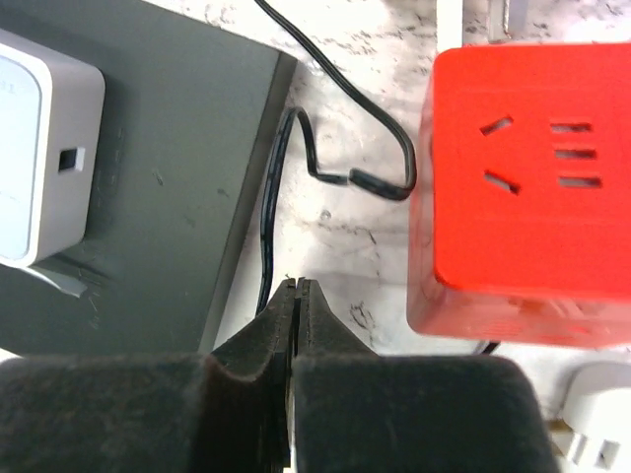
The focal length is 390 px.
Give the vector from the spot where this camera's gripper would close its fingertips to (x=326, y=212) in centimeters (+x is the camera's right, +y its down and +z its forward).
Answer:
(0.9, -3.0, 0.5)

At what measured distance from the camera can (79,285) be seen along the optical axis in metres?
0.154

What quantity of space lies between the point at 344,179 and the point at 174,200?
63 mm

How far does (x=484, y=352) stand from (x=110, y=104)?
0.170 m

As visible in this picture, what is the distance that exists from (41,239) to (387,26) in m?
0.136

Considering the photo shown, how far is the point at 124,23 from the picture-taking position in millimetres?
121

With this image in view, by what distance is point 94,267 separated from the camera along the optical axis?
0.496 feet

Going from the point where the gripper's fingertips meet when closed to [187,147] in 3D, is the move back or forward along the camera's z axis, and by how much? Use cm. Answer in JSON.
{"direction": "back", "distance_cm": 1.8}

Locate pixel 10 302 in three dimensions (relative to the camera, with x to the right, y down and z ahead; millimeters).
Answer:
(-135, 27, 167)

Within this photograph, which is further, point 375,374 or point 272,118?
point 272,118

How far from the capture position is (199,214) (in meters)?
0.137

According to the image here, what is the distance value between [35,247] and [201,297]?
0.057 meters

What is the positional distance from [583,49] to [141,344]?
0.174m

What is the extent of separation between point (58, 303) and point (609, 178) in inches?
7.56

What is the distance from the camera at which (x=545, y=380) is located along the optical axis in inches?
6.36

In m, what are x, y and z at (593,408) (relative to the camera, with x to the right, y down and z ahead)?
(0.106, 0.065, 0.148)

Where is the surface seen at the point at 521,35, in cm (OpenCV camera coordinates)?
(6.6, -6.6, 12.4)

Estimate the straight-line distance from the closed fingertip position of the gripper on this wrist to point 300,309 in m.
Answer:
0.040

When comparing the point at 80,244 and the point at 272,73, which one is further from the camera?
the point at 80,244

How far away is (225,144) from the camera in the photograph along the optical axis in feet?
0.420

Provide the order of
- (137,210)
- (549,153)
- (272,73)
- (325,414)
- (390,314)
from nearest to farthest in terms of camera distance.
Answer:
(325,414) < (549,153) < (272,73) < (137,210) < (390,314)

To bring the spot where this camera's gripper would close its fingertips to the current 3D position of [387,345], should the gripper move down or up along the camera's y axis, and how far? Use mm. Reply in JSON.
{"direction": "down", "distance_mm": 27}

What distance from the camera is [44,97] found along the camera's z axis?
0.108 metres

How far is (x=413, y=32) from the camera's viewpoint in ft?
0.424

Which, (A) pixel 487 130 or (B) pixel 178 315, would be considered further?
(B) pixel 178 315

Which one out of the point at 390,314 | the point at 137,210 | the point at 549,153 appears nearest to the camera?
the point at 549,153

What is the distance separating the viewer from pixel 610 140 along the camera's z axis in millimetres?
75
